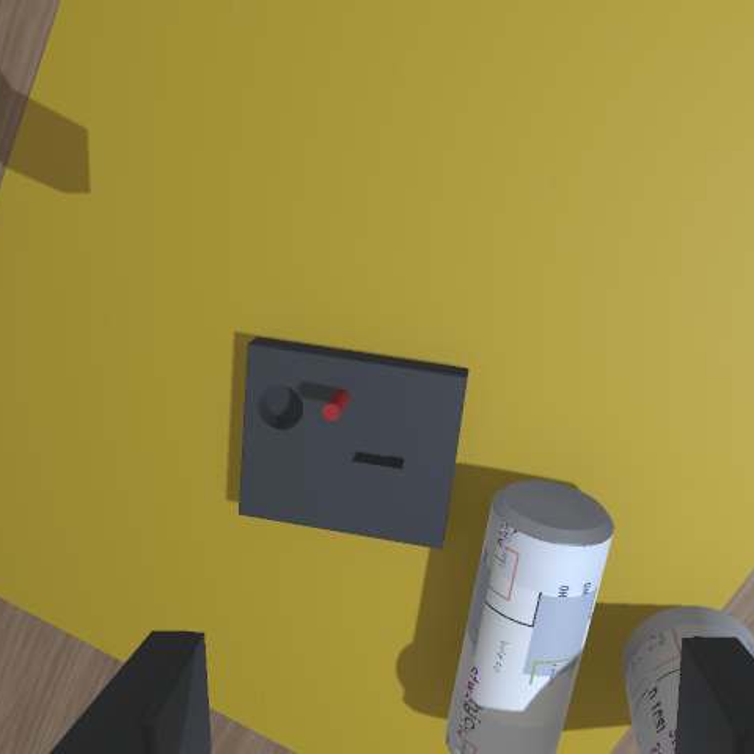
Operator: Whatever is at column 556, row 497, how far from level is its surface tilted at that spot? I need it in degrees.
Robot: roughly 90 deg
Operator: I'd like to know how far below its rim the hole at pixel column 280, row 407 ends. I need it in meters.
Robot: roughly 0.013 m
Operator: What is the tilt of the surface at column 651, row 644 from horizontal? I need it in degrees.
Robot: roughly 90 deg
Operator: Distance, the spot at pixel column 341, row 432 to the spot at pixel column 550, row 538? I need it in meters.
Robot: roughly 0.105 m
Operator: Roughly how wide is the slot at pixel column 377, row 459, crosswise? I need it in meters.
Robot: roughly 0.006 m
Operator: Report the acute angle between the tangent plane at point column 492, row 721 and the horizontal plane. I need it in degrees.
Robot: roughly 18 deg
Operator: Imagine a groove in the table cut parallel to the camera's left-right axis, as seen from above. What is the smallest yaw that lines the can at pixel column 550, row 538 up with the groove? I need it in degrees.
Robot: roughly 82 deg
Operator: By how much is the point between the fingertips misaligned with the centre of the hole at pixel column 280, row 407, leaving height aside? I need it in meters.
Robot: roughly 0.107 m
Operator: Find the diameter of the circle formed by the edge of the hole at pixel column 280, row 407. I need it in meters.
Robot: roughly 0.021 m
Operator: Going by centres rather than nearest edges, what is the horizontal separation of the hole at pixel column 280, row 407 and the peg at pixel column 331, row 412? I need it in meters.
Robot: roughly 0.029 m
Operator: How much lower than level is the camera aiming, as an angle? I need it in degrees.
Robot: roughly 70 deg
